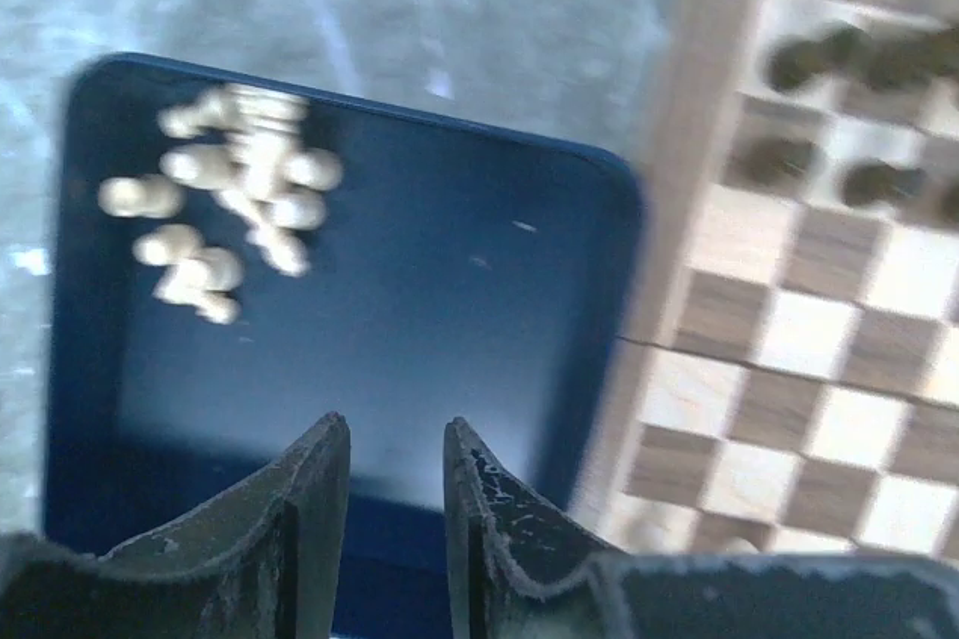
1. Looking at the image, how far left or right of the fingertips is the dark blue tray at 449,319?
right by 1.6 centimetres
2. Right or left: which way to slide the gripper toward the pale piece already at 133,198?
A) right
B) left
B
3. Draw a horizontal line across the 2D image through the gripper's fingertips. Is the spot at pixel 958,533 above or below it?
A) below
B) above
A
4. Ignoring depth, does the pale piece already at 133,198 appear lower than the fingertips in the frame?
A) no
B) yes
A
